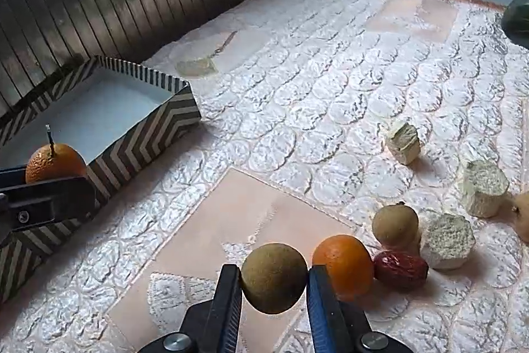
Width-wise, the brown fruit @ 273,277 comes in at 2.5 cm.
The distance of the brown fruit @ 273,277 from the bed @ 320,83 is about 21.8 cm.
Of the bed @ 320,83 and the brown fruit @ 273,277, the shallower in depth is the brown fruit.
